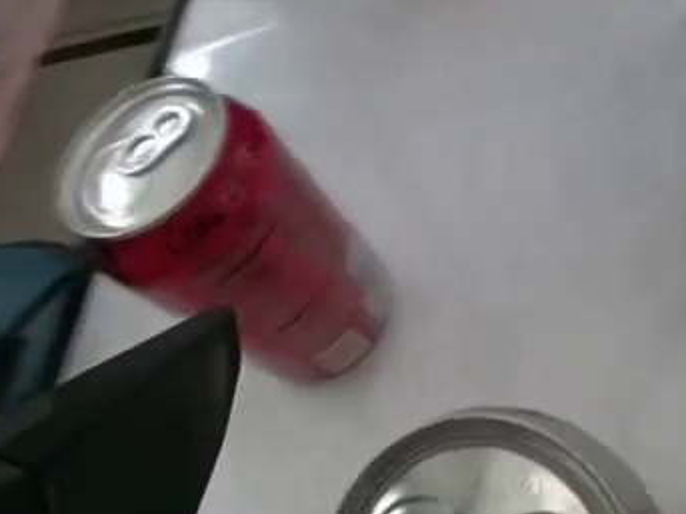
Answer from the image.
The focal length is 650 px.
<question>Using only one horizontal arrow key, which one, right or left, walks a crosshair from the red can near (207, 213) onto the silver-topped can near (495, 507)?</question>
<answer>Right</answer>
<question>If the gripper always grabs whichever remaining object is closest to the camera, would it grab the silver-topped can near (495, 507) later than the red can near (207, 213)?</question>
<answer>No</answer>
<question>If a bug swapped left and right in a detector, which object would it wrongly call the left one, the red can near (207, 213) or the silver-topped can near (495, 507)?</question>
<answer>The silver-topped can</answer>
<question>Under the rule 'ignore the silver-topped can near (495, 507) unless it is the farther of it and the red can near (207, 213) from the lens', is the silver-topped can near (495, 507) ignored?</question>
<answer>Yes</answer>
